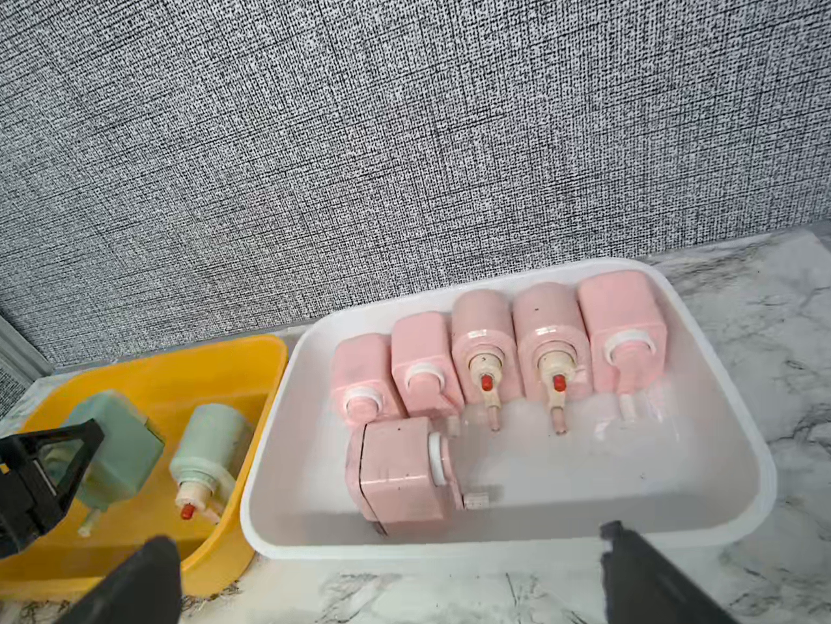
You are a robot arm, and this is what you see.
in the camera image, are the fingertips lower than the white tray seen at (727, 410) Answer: Yes.
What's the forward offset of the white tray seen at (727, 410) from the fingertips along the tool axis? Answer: 16.3 centimetres ahead.
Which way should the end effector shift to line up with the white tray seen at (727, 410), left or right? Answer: Hmm, right.
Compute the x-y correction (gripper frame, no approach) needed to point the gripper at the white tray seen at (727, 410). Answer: Shift 21.4 centimetres right and 8.7 centimetres down.
